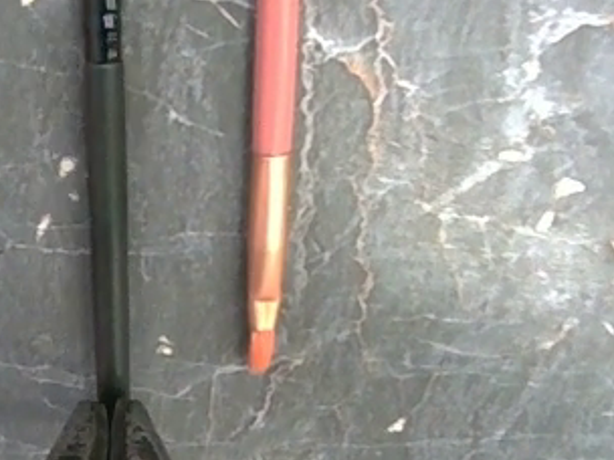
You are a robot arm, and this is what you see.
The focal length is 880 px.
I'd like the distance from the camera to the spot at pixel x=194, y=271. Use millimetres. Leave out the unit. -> 140
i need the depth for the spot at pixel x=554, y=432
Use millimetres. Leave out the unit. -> 157
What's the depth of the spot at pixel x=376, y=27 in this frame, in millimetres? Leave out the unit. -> 130
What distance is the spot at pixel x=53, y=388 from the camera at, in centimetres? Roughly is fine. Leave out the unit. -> 14
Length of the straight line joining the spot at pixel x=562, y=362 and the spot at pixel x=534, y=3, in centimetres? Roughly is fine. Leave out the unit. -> 6
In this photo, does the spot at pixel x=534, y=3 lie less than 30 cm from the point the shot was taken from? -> Yep.
